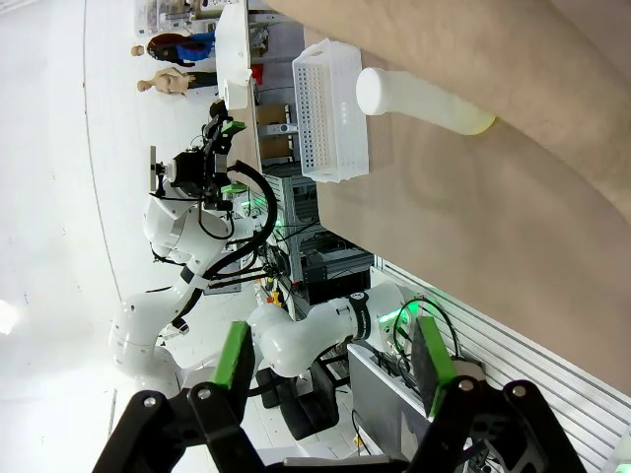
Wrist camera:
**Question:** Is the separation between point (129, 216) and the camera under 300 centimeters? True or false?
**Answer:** false

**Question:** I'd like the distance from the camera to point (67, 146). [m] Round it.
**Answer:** 3.62 meters

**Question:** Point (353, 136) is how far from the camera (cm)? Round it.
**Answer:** 68 centimeters

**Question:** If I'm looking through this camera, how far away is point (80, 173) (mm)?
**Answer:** 3752 millimeters

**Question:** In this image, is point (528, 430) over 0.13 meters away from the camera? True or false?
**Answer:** false

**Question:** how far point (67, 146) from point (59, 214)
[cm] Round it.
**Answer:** 87 centimeters

